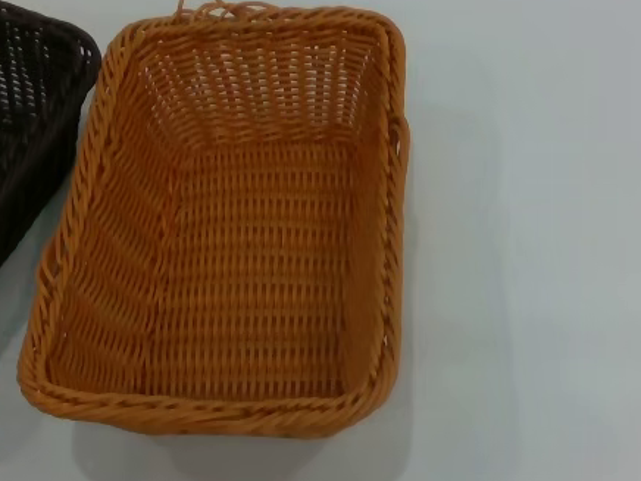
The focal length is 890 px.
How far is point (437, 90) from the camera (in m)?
0.669
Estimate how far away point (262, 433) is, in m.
0.429
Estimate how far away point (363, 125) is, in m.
0.607
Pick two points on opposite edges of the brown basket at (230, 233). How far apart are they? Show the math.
Actual size ~ 20.2 cm
Edges: (69, 193), (402, 244)
Size in pixels = sqrt((402 - 69)**2 + (244 - 193)**2) = 337 px
